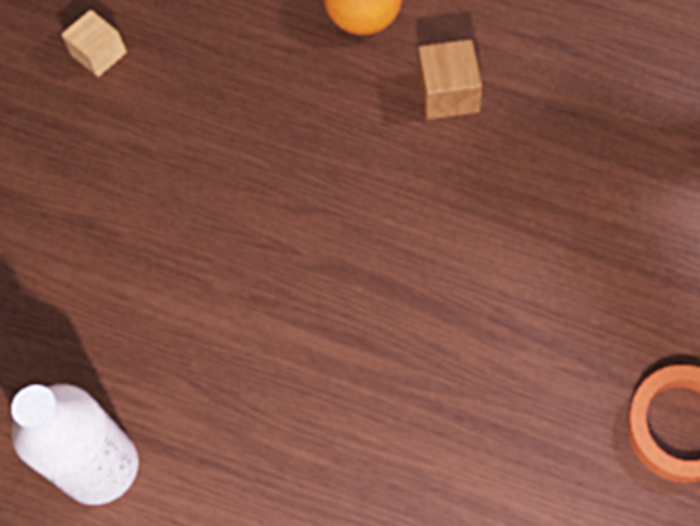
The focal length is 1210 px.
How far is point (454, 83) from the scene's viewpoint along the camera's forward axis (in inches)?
46.71

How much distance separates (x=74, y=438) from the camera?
0.970 meters

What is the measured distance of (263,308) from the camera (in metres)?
1.168

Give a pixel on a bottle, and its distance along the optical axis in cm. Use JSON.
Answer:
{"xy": [72, 442], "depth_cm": 97.0}

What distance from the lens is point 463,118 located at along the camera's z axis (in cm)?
123.3

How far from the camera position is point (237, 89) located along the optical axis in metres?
1.259

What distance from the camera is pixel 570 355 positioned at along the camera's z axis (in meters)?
1.133

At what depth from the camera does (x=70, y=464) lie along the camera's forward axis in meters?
0.981

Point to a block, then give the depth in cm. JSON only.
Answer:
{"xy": [449, 80], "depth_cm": 118.8}
